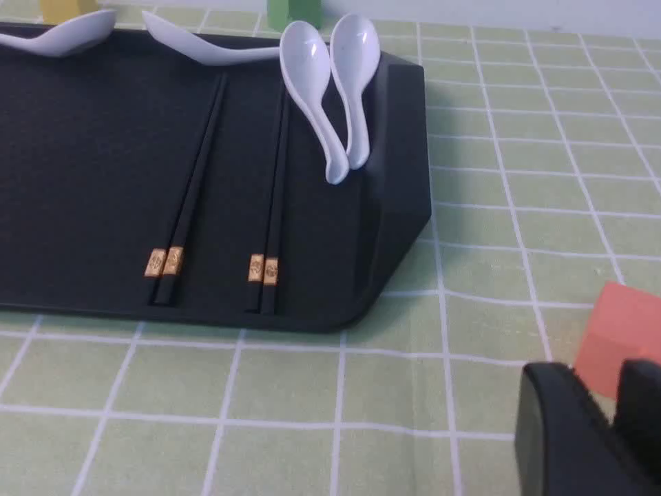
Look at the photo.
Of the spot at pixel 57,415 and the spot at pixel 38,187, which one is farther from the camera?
spot at pixel 38,187

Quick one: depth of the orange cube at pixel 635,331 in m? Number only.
0.258

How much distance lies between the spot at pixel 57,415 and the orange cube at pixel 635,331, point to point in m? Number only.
0.243

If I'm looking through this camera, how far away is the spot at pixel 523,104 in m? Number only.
0.465

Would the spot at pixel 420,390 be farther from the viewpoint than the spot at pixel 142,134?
No

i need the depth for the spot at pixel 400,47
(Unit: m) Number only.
0.532

